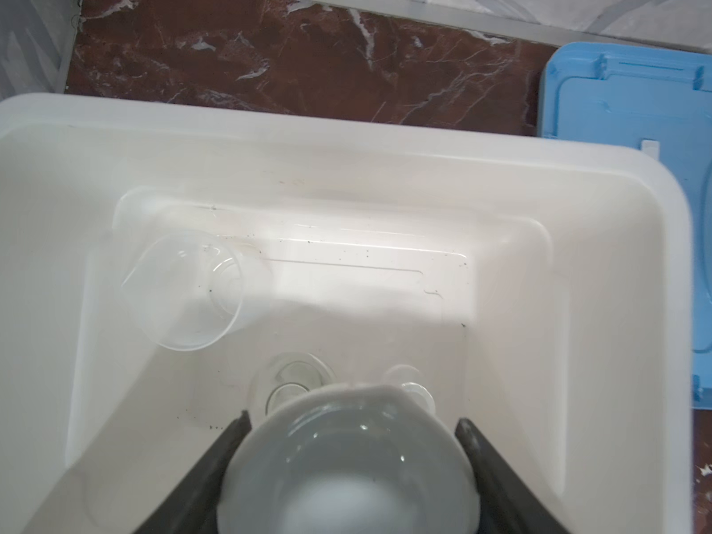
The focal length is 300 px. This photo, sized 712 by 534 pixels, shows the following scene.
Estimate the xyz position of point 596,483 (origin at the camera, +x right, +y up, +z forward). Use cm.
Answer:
(12.7, -10.7, 16.0)

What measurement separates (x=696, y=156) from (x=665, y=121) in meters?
0.048

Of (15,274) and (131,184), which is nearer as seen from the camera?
(15,274)

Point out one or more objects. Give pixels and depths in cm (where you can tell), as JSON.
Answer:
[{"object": "clear beaker", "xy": [186, 292]}, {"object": "white box", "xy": [621, 176], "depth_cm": 13.8}, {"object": "little round white dish", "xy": [349, 466]}]

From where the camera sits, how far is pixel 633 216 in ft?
0.490

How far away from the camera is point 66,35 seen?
349 millimetres

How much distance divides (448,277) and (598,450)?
6.66 inches

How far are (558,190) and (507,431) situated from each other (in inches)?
6.98

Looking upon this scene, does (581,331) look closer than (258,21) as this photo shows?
Yes

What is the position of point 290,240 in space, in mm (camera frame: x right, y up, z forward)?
(-66, 25, 301)

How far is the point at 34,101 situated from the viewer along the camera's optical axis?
0.426 ft

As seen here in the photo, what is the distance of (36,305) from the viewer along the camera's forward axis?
0.151 meters

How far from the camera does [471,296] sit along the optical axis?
304mm

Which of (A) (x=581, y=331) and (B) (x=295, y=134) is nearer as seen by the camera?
(B) (x=295, y=134)

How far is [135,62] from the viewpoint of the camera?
0.998 ft

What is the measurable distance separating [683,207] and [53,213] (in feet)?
1.023

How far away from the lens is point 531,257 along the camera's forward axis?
0.736 ft

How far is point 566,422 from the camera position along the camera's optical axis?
0.182 metres
